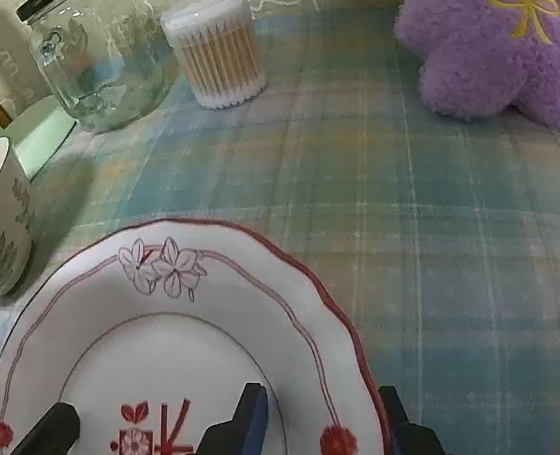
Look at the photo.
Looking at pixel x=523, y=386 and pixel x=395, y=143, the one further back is pixel x=395, y=143.
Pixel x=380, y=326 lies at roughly 130 millimeters from the camera.
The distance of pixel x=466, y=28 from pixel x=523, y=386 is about 177 millimeters.
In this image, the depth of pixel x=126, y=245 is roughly 148 millimeters.
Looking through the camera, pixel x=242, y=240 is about 130 millimeters away.
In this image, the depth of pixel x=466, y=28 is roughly 155 millimeters.
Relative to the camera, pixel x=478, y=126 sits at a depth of 184 millimeters.
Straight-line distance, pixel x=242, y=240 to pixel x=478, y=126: 154 millimeters.
